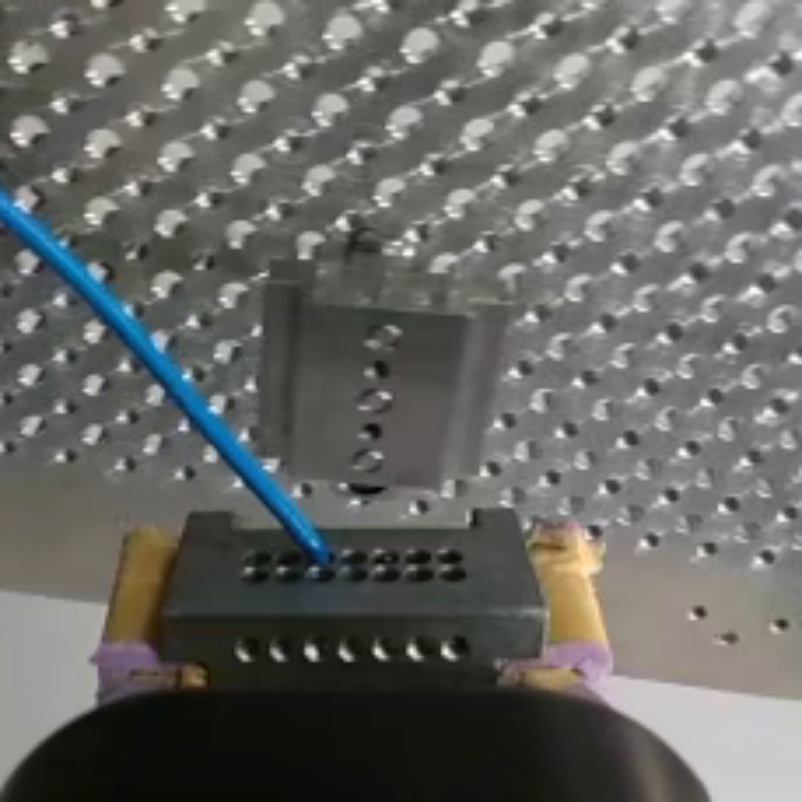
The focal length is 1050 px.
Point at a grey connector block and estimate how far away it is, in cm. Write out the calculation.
Location: (383, 334)
Edges: (264, 365), (498, 377)
Size in pixels = √((498 - 264)² + (377 - 365)²) = 234 px
Physical size ≈ 4.4 cm
Distance = focal length · physical size / size in pixels = 1050 · 4.4 / 234 = 19.7 cm
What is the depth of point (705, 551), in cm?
36.9
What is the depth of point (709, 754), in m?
0.432
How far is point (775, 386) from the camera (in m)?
0.332
